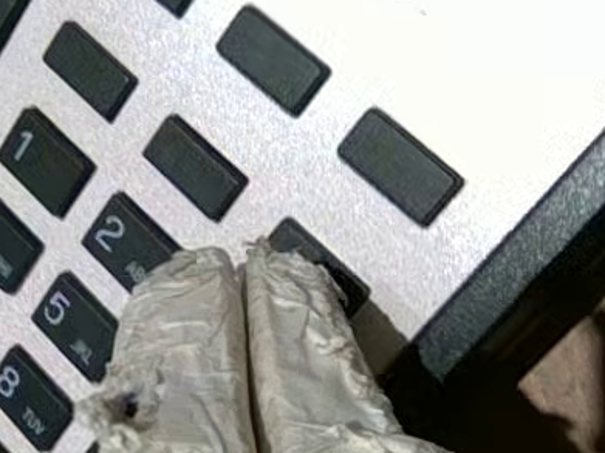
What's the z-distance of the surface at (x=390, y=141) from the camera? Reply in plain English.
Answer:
From where the picture was taken, the surface at (x=390, y=141) is about 0.125 m away.
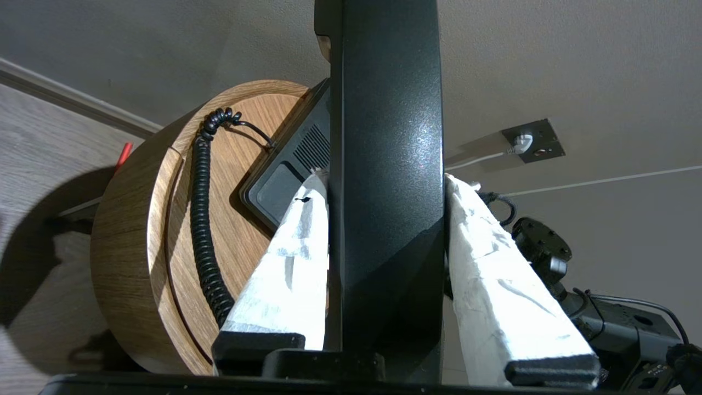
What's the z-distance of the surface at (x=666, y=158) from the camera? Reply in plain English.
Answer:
From where the picture was taken, the surface at (x=666, y=158) is about 0.767 m away.
